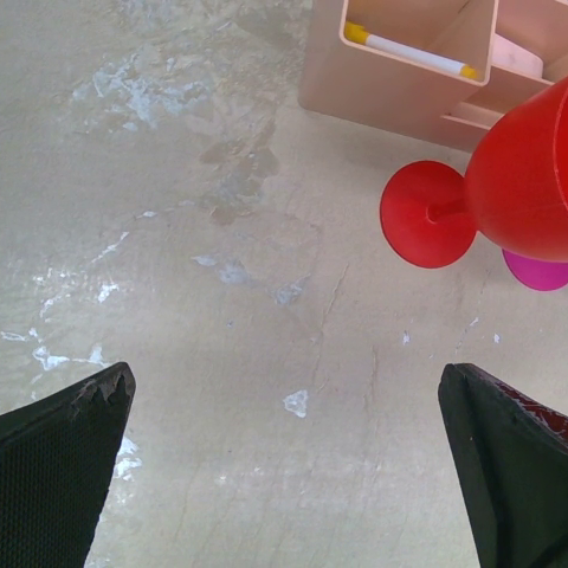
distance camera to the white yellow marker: 305 millimetres
